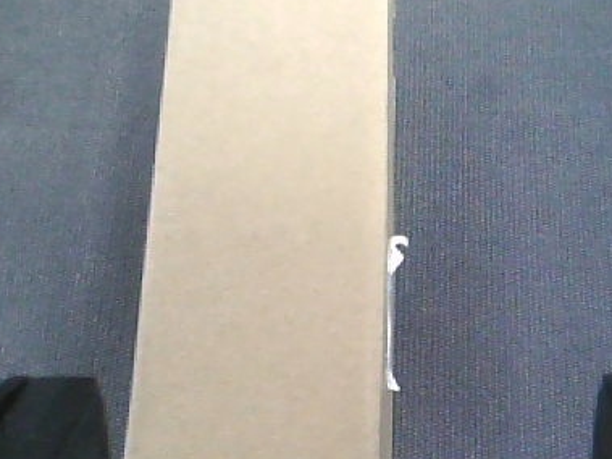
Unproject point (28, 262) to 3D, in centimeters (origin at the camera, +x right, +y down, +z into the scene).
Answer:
(-11.3, 1.3, 33.5)

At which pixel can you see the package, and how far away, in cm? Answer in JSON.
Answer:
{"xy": [268, 249], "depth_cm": 17.9}

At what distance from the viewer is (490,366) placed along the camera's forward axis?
0.318 metres

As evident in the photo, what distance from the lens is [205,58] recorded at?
193 mm

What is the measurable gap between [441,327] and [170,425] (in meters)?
0.173

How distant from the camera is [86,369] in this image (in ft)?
1.058

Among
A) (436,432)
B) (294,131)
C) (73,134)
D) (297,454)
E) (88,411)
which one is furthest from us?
(73,134)

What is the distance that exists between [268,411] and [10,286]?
0.652ft

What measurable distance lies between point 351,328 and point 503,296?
16.9cm

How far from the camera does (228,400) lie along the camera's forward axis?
170 millimetres

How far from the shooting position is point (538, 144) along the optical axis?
0.343 meters

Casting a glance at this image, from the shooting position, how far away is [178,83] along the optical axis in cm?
19.2

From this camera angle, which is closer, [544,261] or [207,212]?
[207,212]

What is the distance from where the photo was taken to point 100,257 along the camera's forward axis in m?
0.334

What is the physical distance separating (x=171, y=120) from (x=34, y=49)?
201mm

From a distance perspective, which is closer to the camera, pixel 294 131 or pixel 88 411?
pixel 88 411

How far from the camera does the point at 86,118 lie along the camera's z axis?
0.351 metres

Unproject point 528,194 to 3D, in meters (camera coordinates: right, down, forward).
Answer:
(0.095, -0.015, 0.337)
